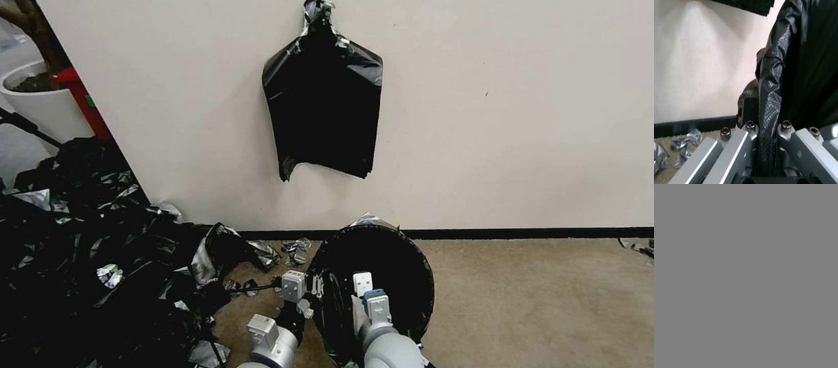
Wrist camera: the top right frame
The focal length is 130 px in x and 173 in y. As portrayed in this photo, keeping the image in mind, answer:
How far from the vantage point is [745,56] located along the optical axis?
1.474ft

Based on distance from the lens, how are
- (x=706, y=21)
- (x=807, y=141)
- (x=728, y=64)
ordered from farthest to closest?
(x=728, y=64), (x=706, y=21), (x=807, y=141)

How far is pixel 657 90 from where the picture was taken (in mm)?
398

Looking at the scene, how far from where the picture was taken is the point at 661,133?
457mm

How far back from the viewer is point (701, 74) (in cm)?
42.5

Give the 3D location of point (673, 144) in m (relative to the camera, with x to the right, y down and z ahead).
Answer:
(-0.262, 0.142, 0.453)

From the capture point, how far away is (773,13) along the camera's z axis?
0.417m

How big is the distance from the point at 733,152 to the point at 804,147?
4.5 centimetres

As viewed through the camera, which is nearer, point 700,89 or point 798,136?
point 798,136

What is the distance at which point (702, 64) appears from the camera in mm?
411

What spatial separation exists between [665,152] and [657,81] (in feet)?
0.532

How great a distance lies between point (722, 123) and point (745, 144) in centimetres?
46.7

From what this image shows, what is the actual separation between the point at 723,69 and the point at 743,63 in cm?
7.4

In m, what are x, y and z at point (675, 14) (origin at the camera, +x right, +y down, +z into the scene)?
(-0.188, -0.154, 0.334)

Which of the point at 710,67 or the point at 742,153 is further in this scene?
the point at 710,67

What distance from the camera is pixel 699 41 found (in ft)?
1.249

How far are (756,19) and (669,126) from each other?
1.382 ft

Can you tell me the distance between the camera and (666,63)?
37.6 cm

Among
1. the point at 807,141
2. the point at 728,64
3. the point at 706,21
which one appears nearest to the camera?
the point at 807,141

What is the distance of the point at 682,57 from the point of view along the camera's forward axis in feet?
1.257

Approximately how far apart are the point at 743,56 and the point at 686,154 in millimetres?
325

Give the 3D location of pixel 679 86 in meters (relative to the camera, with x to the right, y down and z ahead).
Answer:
(-0.221, -0.015, 0.416)

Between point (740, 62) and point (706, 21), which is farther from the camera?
point (740, 62)
